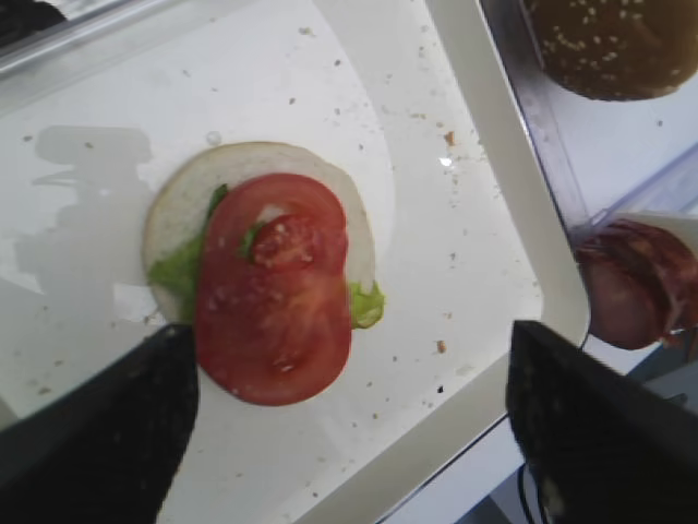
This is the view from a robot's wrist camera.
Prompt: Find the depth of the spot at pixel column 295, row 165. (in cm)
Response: approx. 21.7 cm

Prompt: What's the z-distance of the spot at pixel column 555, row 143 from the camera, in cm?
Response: approx. 28.8 cm

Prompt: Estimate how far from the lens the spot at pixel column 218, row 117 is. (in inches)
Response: approx. 8.5 in

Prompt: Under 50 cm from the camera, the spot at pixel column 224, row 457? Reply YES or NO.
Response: YES

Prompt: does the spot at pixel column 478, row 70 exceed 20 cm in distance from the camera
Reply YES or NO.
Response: YES

